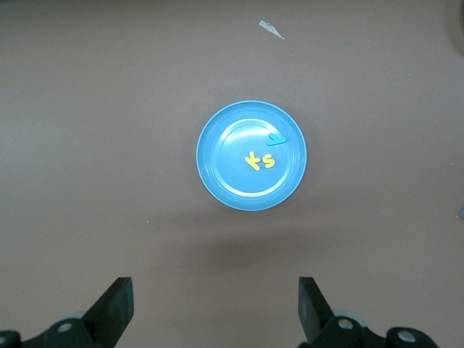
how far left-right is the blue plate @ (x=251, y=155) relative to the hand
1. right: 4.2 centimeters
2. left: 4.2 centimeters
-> 1
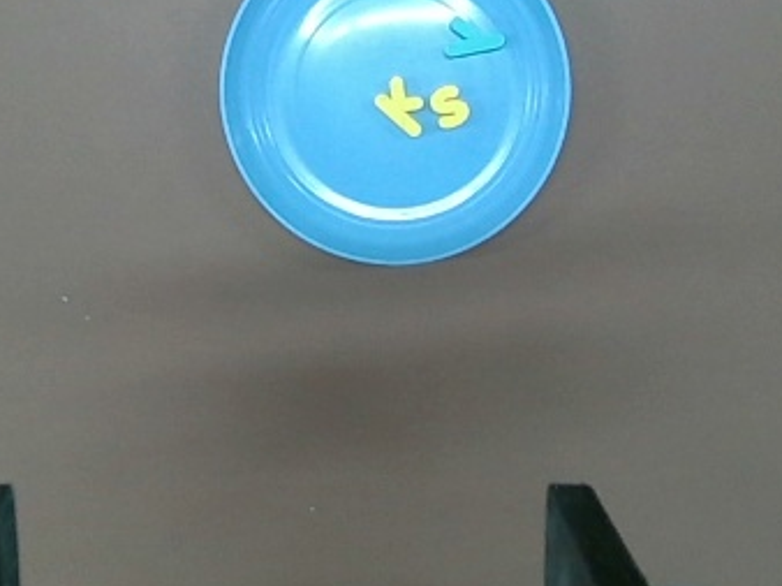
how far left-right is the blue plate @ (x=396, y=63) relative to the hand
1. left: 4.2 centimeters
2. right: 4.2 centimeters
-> 2
